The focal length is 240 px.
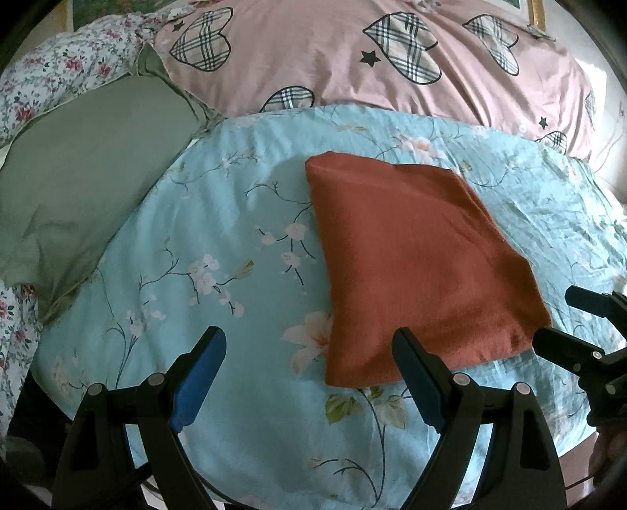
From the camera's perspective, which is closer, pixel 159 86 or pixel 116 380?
pixel 116 380

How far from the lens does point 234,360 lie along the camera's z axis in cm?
19.7

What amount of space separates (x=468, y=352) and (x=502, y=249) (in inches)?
5.39

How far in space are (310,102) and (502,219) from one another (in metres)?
0.50

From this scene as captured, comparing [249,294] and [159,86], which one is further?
[159,86]

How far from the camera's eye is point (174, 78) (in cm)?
43.8

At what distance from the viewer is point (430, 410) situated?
0.07 m

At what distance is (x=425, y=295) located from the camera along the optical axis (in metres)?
0.19

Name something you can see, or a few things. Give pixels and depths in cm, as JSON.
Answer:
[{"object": "light blue floral bedcover", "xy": [220, 243], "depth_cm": 29.4}]

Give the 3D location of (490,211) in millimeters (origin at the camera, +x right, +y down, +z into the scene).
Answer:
(301, -85, 310)

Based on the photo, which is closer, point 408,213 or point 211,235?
point 408,213

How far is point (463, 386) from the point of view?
6.3 cm

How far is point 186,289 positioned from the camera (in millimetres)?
251

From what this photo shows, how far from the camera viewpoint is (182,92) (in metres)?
0.44

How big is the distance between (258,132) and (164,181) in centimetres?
22.2

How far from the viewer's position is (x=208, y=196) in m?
0.36

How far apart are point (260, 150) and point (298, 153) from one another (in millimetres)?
77

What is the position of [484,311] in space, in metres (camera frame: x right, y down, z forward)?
(0.164, 0.045, 0.179)
